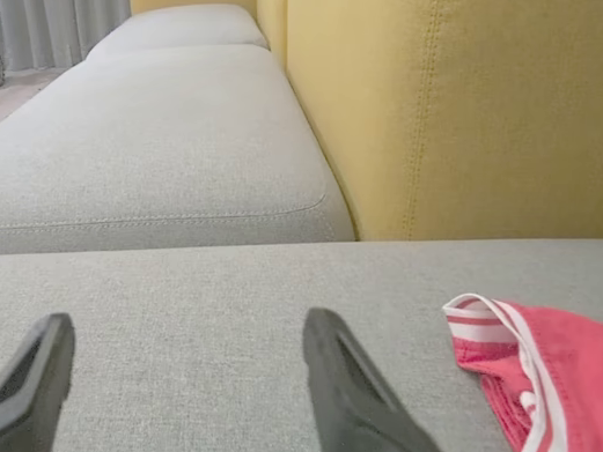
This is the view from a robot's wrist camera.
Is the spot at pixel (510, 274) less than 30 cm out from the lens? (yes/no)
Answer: No.
